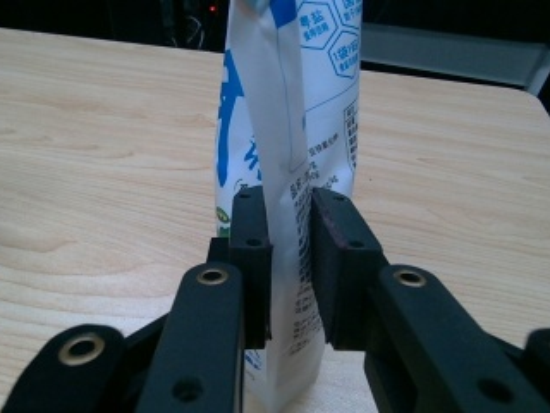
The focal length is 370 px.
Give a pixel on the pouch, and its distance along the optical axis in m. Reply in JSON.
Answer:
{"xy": [298, 104], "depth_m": 0.080}

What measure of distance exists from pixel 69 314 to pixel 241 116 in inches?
5.96

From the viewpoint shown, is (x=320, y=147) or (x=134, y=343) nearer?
(x=134, y=343)

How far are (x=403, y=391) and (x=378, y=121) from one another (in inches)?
12.36

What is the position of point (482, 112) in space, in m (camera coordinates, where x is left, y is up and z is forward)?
(-0.198, 0.090, 0.366)

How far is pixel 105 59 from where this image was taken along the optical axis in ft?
1.45

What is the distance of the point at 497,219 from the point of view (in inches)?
9.92

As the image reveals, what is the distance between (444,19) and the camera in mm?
1356

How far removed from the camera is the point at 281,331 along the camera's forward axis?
0.321 ft

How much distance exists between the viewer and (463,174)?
0.949ft

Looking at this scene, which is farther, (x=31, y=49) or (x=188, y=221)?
(x=31, y=49)

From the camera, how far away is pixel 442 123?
348 mm

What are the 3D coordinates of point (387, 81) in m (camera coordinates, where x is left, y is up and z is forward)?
(-0.123, 0.137, 0.416)

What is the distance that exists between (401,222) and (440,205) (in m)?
0.04

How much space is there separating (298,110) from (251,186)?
29 mm

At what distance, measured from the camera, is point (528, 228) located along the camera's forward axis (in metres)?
0.25

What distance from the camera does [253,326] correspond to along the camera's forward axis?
78mm

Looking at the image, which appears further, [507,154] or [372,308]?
[507,154]
